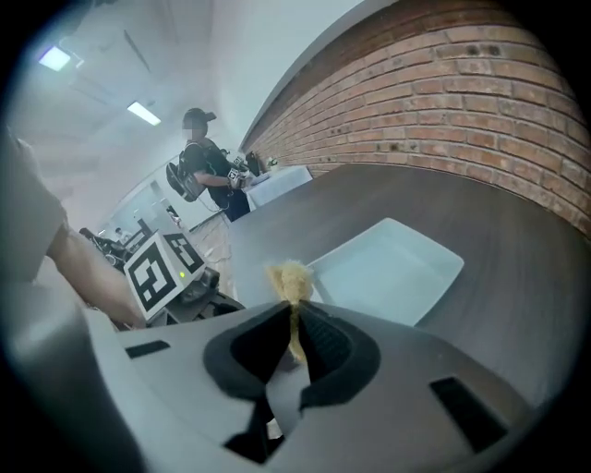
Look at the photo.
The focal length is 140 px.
[request] Which is further off, the point at (289, 140) or the point at (204, 238)?
1. the point at (289, 140)
2. the point at (204, 238)
[reply] 2
[request] I need to know: is the point at (406, 202) over 19 cm from the camera?
1. Yes
2. No
[reply] 1
[request] Please tell me the depth of the point at (294, 126) as seen from the camera.
1. 105 cm
2. 230 cm
[reply] 1
[request] Distance of the point at (380, 119) relative to the point at (406, 202)?
1. 199 cm
2. 123 cm
3. 76 cm
4. 47 cm
[reply] 4
[request] For the point at (380, 119) and the point at (331, 135), which is farther from the camera?
1. the point at (380, 119)
2. the point at (331, 135)
[reply] 2
